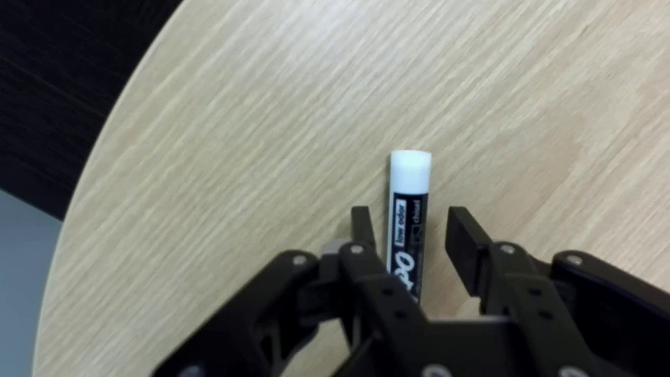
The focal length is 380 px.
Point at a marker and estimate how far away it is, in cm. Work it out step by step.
Pixel: (410, 161)
Edge pixels: (388, 224), (425, 226)
Size in the image = √((425 − 388)² + (226 − 224)²) = 37 px
True size ≈ 1.7 cm
Distance = focal length × true size ÷ size in the image = 380 × 1.7 ÷ 37 = 17.5 cm
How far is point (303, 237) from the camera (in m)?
0.187
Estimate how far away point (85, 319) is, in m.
0.185
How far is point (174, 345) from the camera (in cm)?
19.1
